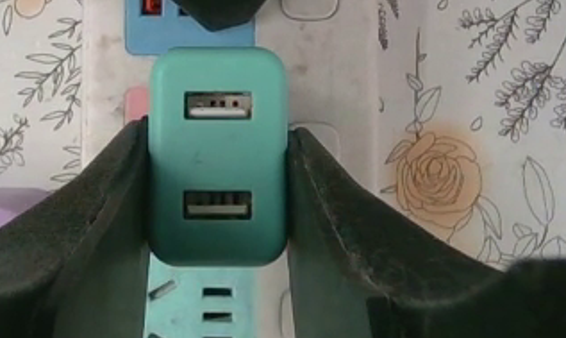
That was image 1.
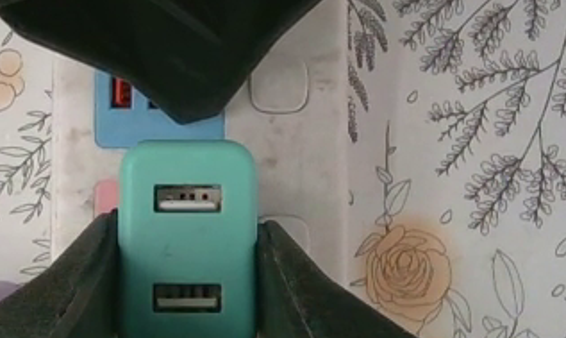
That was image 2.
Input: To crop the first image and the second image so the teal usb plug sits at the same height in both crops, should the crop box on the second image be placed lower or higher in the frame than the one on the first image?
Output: lower
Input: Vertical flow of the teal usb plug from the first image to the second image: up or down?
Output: down
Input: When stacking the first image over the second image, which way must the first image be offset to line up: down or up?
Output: down
